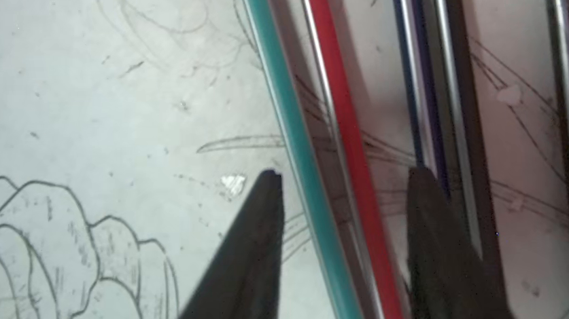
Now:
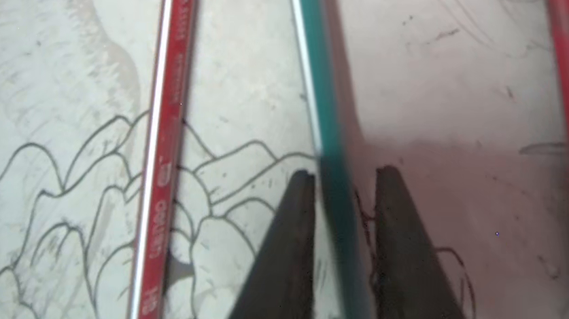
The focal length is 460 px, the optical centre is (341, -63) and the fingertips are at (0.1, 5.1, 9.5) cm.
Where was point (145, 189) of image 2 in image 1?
out of view
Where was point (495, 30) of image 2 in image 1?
[170, 58]
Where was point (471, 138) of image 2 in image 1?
[161, 147]
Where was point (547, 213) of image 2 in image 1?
[221, 197]
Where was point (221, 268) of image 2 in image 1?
out of view
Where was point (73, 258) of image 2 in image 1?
out of view
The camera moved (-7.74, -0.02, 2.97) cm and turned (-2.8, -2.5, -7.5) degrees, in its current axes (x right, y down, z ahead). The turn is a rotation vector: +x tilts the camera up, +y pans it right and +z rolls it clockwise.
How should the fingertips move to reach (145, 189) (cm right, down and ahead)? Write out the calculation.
Match in image 1: out of view, so can't triangulate
Estimated depth ≈ 10.3 cm
Right of the camera ≈ -4.4 cm
Down from the camera ≈ 5.3 cm
Offset = (right, down, depth) − fingertips = (-4.4, 5.3, 10.3) − (0.1, 5.1, 9.5) = (-4.5, 0.2, 0.8) cm
Would closing now pinch that exact spot? maybe
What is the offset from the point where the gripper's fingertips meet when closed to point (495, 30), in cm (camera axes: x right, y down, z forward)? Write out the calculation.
Match in image 1: (170, 58)
Lens distortion: small
Without the rotation = (170, 58) rotated by (2.8, 2.5, 7.5) degrees = (182, 11)
Shift in x = 182 − 495 = -313 px
Pixels from centre = 182 − 341 = -159 px
Depth = (focal length × move right − pixels from centre × move ahead) ÷ shift = (460 × (-7.74) − (-159) × 2.97) ÷ (-313) = (-3560.4 − (-472.23)) ÷ (-313) = -3088.17 ÷ (-313) = 9.9 cm
Right of the camera = (x − centre x) × depth ÷ focal length = (495 − 341) × 9.9 ÷ 460 = 3.3 cm
Down from the camera = (y − centre y) × depth ÷ focal length = (30 − (-63)) × 9.9 ÷ 460 = 2.0 cm
Offset = (right, down, depth) − fingertips = (3.3, 2.0, 9.9) − (0.1, 5.1, 9.5) = (3.2, -3.1, 0.4) cm
Would closing now pinch that exact spot? no
